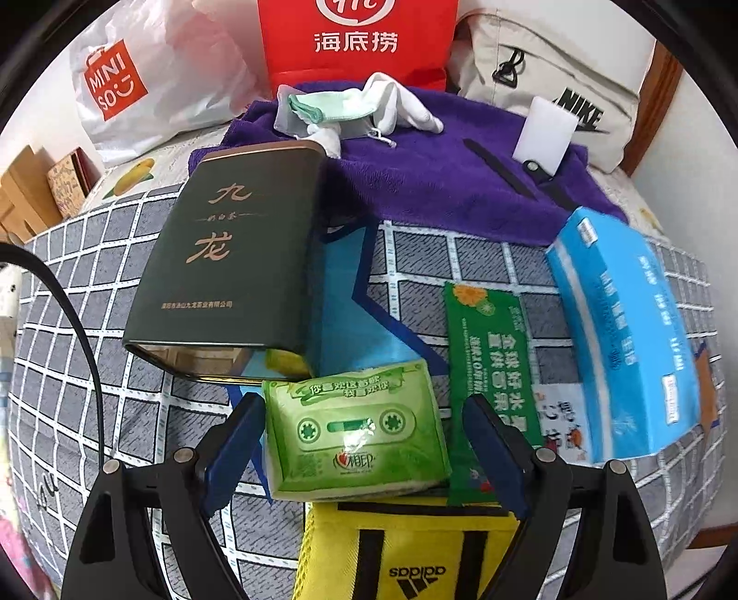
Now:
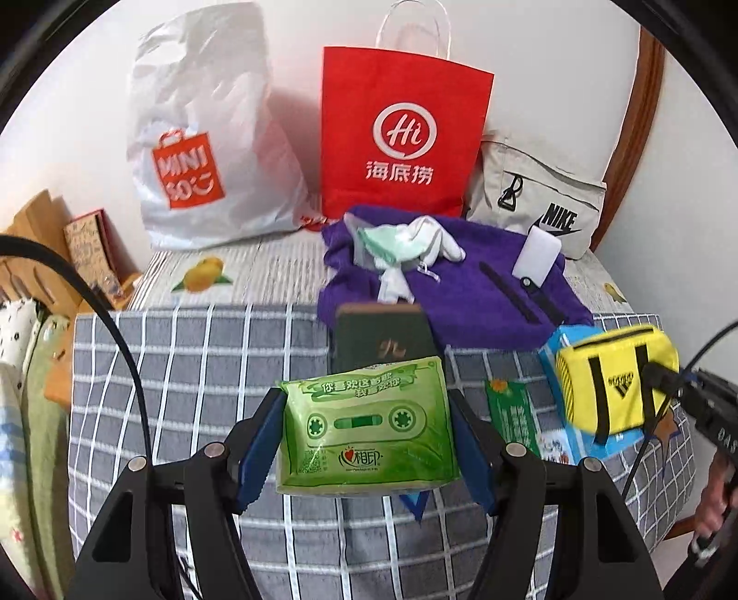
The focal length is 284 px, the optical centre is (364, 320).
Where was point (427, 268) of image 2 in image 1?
[381, 135]
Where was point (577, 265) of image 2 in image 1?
[607, 178]
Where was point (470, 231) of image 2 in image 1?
[455, 107]
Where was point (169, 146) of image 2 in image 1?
[93, 64]
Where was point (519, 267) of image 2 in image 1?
[521, 149]
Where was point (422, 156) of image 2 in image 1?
[381, 20]
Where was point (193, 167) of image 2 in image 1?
[113, 75]
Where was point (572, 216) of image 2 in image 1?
[597, 112]
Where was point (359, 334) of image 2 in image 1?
[200, 183]
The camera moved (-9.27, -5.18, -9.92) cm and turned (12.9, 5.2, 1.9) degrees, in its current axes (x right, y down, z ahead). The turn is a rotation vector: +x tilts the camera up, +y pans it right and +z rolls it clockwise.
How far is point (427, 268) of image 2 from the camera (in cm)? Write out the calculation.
Same point in image 1: (381, 135)
Lens distortion: too large to triangulate
Depth ≈ 35.8 cm
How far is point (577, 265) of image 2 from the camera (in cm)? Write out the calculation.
Same point in image 1: (607, 178)
Lens distortion: too large to triangulate
Depth ≈ 45.9 cm
